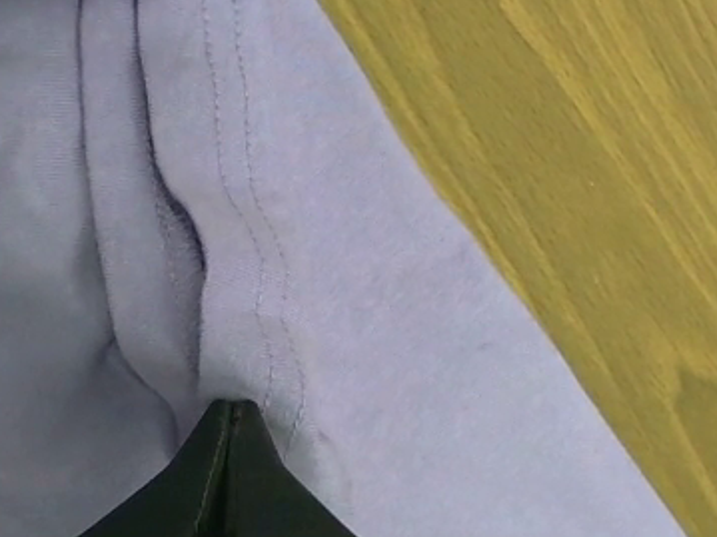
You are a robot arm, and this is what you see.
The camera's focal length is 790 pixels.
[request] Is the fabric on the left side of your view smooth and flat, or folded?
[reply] Folded
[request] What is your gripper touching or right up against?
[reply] It is up against the folded, stitched edge of a pale greyish-purple cloth.
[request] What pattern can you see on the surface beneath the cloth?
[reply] Wood grain
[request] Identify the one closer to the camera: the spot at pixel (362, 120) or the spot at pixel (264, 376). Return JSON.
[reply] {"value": "spot at pixel (264, 376)"}
